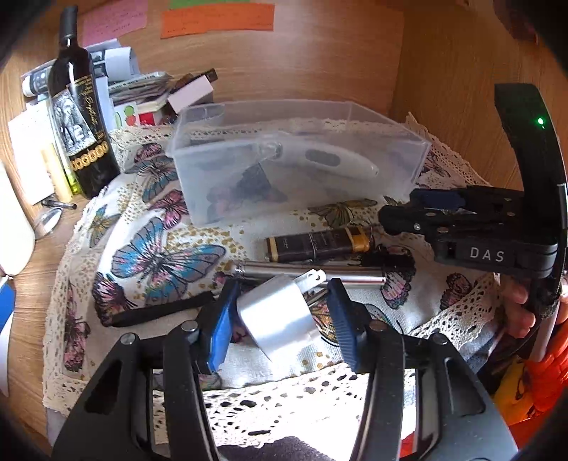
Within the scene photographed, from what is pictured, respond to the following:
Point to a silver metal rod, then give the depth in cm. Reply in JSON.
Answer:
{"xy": [355, 275], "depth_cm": 13.8}

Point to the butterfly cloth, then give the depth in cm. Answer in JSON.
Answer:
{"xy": [160, 255], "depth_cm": 15.1}

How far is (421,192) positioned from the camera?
0.18m

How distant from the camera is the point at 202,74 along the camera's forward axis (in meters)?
0.27

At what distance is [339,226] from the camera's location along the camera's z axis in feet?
0.62

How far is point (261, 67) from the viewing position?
1.090 ft

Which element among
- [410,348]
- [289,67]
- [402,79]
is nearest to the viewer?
[410,348]

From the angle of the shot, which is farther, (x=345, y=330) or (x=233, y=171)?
(x=233, y=171)

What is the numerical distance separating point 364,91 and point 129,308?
561 mm

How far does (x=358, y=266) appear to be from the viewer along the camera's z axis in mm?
146

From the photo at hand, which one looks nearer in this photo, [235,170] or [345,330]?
[345,330]

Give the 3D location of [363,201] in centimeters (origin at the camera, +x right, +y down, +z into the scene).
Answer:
(8.2, -2.8, 21.6)

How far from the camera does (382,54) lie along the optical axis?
344 millimetres

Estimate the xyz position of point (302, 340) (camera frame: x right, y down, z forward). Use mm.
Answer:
(8, 50, 89)

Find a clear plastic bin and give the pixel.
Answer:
(284, 160)

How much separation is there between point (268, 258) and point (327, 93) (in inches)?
16.26

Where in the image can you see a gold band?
[360, 243]

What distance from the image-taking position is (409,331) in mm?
117

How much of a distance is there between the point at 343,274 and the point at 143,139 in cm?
32.4

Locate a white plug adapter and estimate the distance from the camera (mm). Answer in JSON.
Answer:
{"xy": [280, 316], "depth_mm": 86}

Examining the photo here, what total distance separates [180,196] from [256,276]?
0.415ft

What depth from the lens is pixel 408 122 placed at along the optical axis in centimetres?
39.7

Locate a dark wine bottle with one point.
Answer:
[82, 135]
